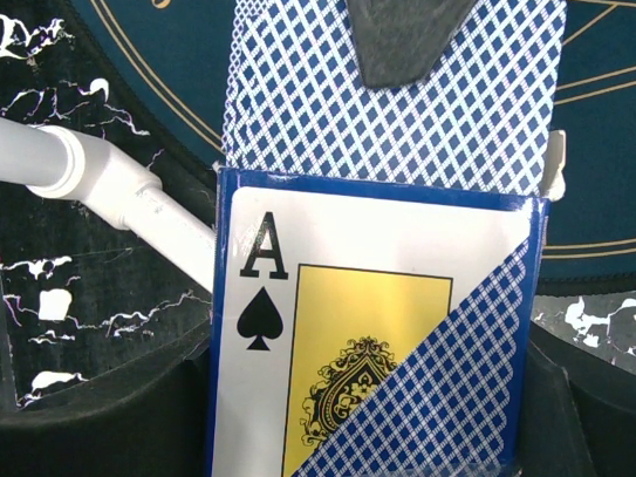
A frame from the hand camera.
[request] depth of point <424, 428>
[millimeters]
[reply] 101 mm
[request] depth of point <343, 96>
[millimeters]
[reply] 103 mm
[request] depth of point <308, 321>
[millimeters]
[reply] 103 mm
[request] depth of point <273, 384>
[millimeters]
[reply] 104 mm
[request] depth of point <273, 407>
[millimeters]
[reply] 104 mm
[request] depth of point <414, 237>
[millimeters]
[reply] 100 mm
